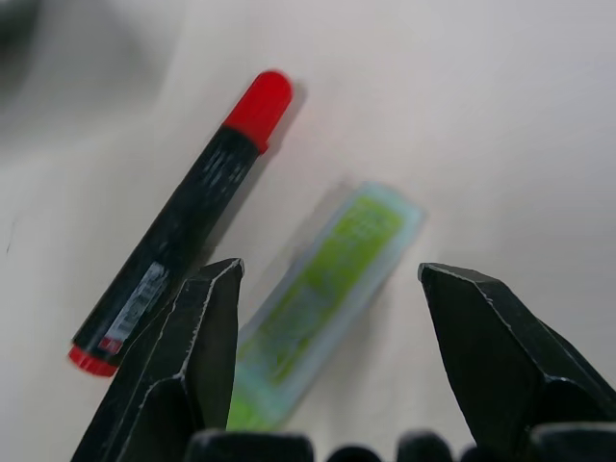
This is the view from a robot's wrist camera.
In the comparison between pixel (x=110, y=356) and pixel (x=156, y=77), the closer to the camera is pixel (x=110, y=356).
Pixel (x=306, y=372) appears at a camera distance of 0.12 m.
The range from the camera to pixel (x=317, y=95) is 0.16 m.
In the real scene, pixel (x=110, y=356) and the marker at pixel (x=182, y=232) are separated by 0.05 m, point to point.
